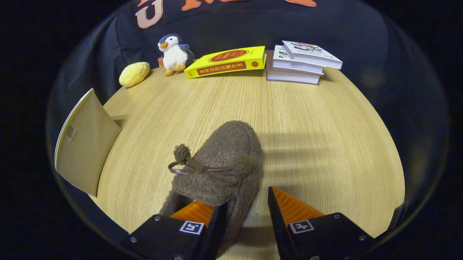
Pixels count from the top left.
Relative to the pale wood-grain tabletop @ [309, 116], the small plush penguin @ [173, 54] is further back by 8 inches.
The z-distance from the camera to the surface at [141, 169] is 9 inches.
Seen from the camera, the surface at [216, 62] lies at a depth of 15 inches.
Between the surface at [167, 67] and the pale wood-grain tabletop @ [309, 116], the distance is 22 inches.
The surface at [308, 137] lies at roughly 8 inches from the camera.
In camera coordinates, the surface at [344, 57] has a depth of 15 inches.
The depth of the surface at [252, 71] is 16 inches.
